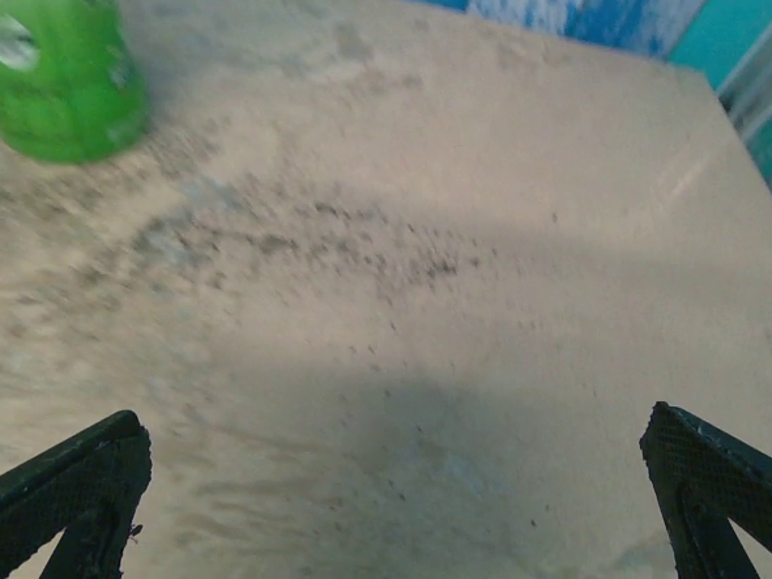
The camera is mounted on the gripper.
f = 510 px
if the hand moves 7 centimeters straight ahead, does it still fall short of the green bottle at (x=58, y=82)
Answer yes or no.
yes

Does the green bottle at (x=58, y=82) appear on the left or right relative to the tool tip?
I'm going with left.

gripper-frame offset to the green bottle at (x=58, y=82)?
The gripper should go 14.0 centimeters left, 4.2 centimeters up and 14.8 centimeters forward.

